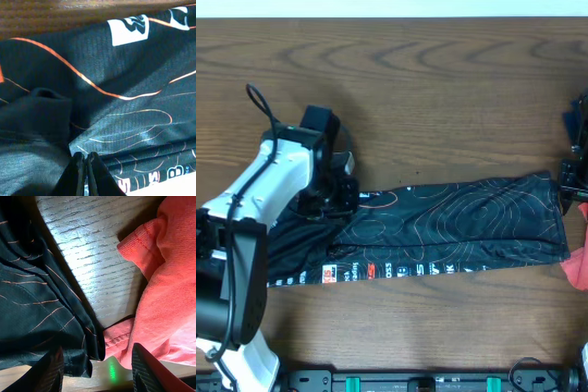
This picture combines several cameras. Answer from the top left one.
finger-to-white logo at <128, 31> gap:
0.069 metres.
